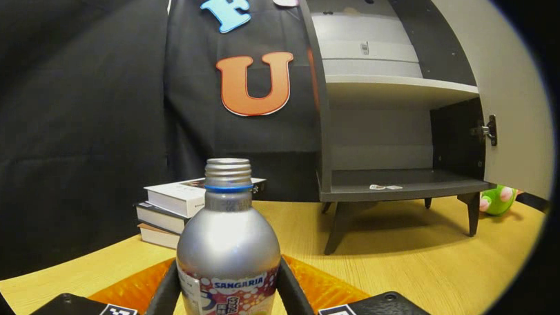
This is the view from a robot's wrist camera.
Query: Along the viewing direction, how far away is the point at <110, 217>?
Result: 60.1 centimetres
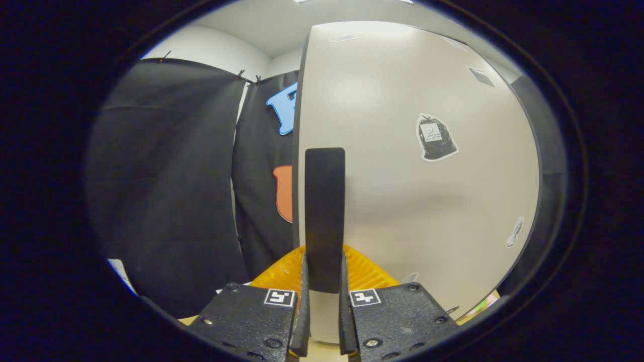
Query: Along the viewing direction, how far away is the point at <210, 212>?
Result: 64.7 centimetres
